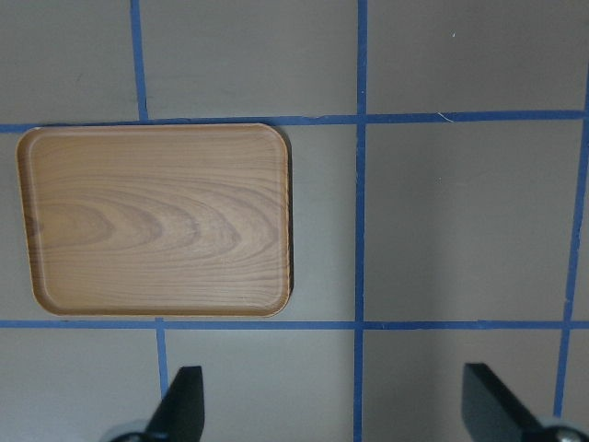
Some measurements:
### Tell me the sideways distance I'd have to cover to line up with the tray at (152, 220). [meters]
0.185m to the left

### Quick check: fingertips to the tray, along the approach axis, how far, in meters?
0.344m

